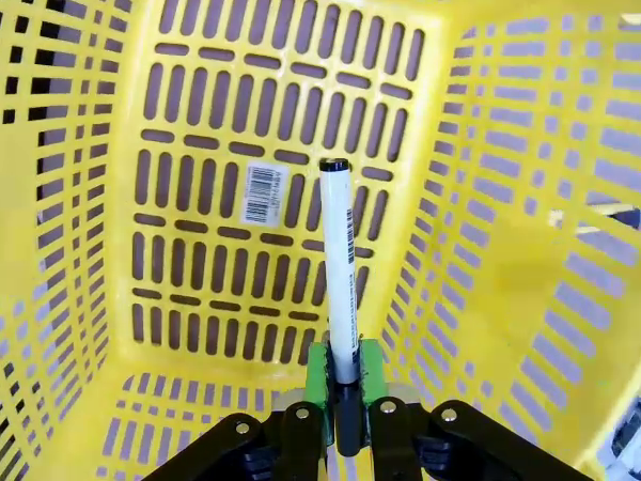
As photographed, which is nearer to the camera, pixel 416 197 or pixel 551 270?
pixel 551 270

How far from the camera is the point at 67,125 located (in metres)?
0.152

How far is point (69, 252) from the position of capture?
0.177 meters

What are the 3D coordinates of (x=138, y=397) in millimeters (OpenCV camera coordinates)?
(-127, 108, 233)

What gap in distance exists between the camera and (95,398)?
8.36 inches

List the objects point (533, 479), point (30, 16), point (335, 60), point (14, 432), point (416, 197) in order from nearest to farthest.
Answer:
1. point (533, 479)
2. point (30, 16)
3. point (14, 432)
4. point (335, 60)
5. point (416, 197)

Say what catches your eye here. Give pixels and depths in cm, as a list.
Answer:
- short marker (340,259): 12.4 cm
- barcode sticker (265,192): 23.4 cm

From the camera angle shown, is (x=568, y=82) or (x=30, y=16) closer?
(x=30, y=16)

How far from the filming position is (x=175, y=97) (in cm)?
20.9

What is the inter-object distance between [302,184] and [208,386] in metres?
0.159

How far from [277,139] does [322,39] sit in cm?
6.7

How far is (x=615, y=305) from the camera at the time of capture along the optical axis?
4.02 inches

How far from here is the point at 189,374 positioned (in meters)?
0.264

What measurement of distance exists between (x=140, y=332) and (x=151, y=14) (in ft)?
0.710

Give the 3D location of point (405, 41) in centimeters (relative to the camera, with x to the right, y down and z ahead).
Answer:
(5.2, -12.3, 21.4)

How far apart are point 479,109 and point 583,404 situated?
15.0 cm

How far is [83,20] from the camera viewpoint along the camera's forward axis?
0.135m

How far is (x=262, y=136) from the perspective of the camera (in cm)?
22.4
